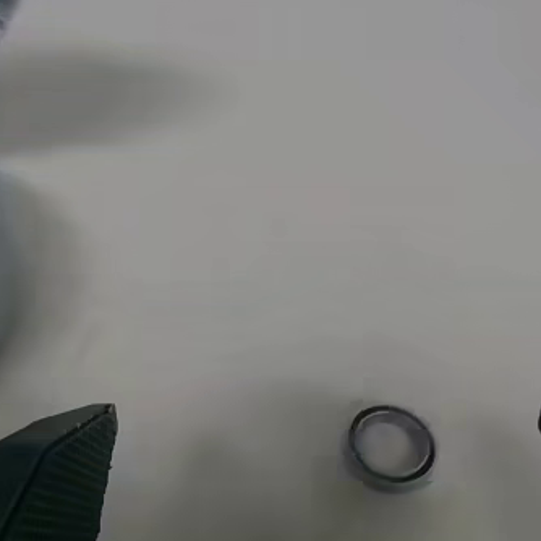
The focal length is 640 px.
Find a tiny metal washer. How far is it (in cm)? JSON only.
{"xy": [415, 477], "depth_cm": 13.3}
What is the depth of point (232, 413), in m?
0.141
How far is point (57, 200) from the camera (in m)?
0.178
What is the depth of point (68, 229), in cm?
17.2
